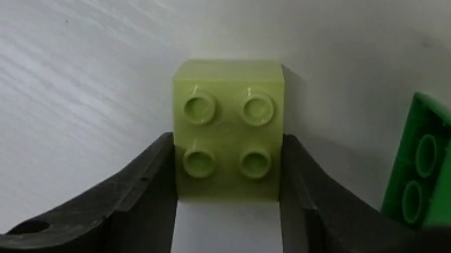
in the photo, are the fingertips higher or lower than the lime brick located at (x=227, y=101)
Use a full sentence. The fingertips are lower in the photo.
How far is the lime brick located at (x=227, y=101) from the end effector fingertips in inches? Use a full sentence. From the fingertips, the distance to the lime brick located at (x=227, y=101) comes to 1.0 in.
